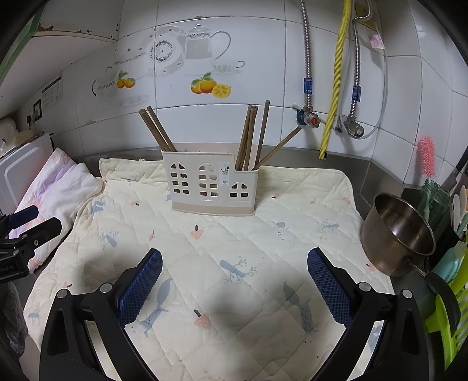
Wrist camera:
Q: Which way, left or right, should the yellow hose at pixel [324, 147] be dragged across the image to reach the basket at pixel [205, 184]?
A: Left
Q: Is the basket at pixel [205, 184] narrow enough to fit between gripper fingers opened all the way to 0.1 m?
A: No
